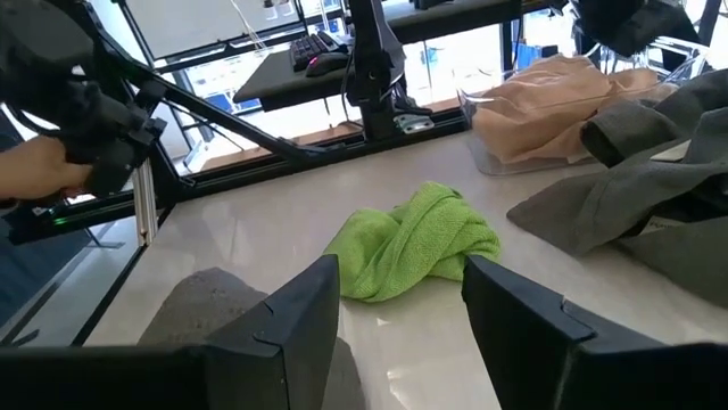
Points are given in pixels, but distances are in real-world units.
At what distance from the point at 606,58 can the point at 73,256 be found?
2623mm

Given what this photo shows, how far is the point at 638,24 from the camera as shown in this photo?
40.5 cm

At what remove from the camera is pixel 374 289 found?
32.6cm

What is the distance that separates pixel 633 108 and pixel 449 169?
22.4 cm

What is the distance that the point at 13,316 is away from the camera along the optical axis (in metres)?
1.75

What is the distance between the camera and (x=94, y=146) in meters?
0.34

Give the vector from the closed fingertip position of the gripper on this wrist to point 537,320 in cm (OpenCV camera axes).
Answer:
(2.0, 0.3, -4.1)

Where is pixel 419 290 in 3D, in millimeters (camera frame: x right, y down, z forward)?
(45, 78, 338)

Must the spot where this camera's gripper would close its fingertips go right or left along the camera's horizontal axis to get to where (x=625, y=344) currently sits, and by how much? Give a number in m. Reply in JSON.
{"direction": "right", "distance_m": 0.030}

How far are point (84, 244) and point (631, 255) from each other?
8.825 ft

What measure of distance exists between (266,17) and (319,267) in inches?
124.58

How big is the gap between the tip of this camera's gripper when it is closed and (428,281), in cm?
24.6

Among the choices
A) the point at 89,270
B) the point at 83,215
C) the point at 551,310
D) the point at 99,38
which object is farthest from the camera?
the point at 89,270

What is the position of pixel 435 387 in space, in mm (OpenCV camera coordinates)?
(46, 128, 257)

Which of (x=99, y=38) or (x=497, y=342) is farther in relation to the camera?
(x=99, y=38)

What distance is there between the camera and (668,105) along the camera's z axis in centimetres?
33.7

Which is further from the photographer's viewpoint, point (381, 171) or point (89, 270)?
point (89, 270)

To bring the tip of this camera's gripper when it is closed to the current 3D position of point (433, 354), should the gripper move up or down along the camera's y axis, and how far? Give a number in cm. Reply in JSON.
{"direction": "down", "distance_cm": 9.5}

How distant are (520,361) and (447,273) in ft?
0.86

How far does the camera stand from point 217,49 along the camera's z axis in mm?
2917

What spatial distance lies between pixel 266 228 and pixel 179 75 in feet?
10.13

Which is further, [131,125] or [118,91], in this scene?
[118,91]

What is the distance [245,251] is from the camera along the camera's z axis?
45.6 cm

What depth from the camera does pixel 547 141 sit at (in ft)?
1.55

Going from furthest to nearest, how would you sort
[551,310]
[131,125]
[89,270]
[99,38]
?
[89,270] > [99,38] > [131,125] > [551,310]

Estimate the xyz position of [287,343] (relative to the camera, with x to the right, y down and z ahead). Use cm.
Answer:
(-1.3, 2.2, 5.9)

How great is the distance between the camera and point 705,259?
262 millimetres
